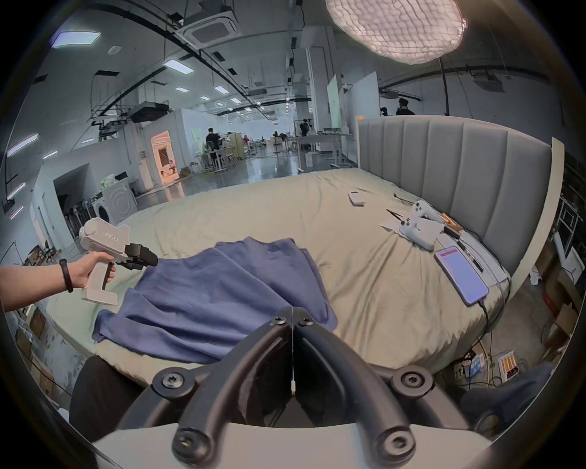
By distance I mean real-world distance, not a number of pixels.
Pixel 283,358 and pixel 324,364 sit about 2.8 cm from each other.
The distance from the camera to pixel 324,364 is 5.9 cm.
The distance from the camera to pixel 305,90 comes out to 546.0 cm.
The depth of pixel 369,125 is 82.8 cm.
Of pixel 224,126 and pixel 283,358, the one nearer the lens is pixel 283,358.
